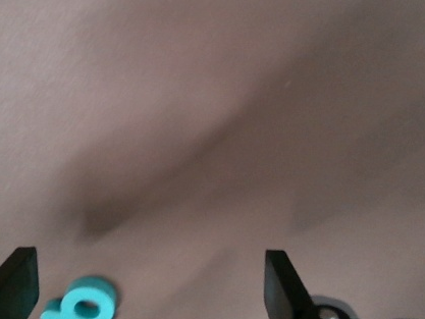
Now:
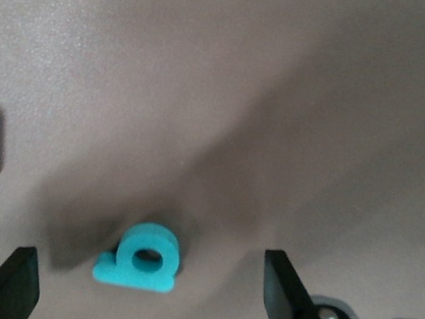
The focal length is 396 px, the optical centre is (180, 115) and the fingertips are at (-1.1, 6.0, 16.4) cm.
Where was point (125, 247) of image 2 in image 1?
[69, 298]
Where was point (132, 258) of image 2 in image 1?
[74, 307]
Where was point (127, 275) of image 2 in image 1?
out of view
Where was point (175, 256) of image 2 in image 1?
[111, 306]
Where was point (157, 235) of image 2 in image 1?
[96, 289]
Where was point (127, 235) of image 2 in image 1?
[71, 288]
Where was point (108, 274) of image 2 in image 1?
out of view
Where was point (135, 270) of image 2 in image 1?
[76, 317]
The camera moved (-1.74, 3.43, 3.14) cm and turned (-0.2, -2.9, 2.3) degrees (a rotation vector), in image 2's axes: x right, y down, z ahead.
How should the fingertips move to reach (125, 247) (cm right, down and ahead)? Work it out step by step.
Same point in image 1: (69, 298)
Lens distortion: small
Without the rotation = (69, 298) rotated by (0.2, 2.9, -2.3) degrees = (98, 298)
Disparity in y = 298 - 247 = 51 px
Pixels from centre = 298 - 115 = 183 px
Depth = (focal length * move down - pixels from centre * move ahead) / disparity = (396 * 3.43 - 183 * 3.14) / 51 = (1358.28 - 574.62) / 51 = 783.66 / 51 = 15.4 cm
Right of the camera = (x - centre x) * depth / focal length = (125 - 180) * 15.4 / 396 = -2.1 cm
Down from the camera = (y - centre y) * depth / focal length = (247 - 115) * 15.4 / 396 = 5.1 cm
Offset = (right, down, depth) - fingertips = (-2.1, 5.1, 15.4) - (-1.1, 6.0, 16.4) = (-1.0, -0.9, -1.0) cm
Between the fingers? yes
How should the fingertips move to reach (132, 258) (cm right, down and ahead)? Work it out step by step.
Same point in image 1: (74, 307)
Lens distortion: small
Without the rotation = (74, 307) rotated by (0.2, 2.9, -2.3) degrees = (103, 307)
Disparity in y = 307 - 258 = 49 px
Pixels from centre = 307 - 115 = 192 px
Depth = (focal length * move down - pixels from centre * move ahead) / disparity = (396 * 3.43 - 192 * 3.14) / 49 = (1358.28 - 602.88) / 49 = 755.4 / 49 = 15.4 cm
Right of the camera = (x - centre x) * depth / focal length = (132 - 180) * 15.4 / 396 = -1.9 cm
Down from the camera = (y - centre y) * depth / focal length = (258 - 115) * 15.4 / 396 = 5.6 cm
Offset = (right, down, depth) - fingertips = (-1.9, 5.6, 15.4) - (-1.1, 6.0, 16.4) = (-0.8, -0.4, -1.0) cm
Between the fingers? yes
